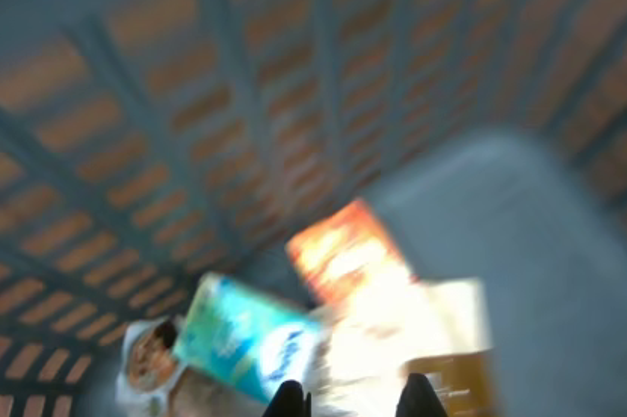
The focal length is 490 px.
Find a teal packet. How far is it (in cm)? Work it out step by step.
Location: (247, 342)
Opposite edges: (187, 312), (307, 368)
Size in pixels = sqrt((307 - 187)**2 + (368 - 312)**2) = 132 px
Real size ~ 7.5 cm
Depth = focal length * real size / size in pixels = 490 * 7.5 / 132 = 27.8 cm
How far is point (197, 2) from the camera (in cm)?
13.7
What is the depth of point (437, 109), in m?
0.274
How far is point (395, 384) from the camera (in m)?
0.274
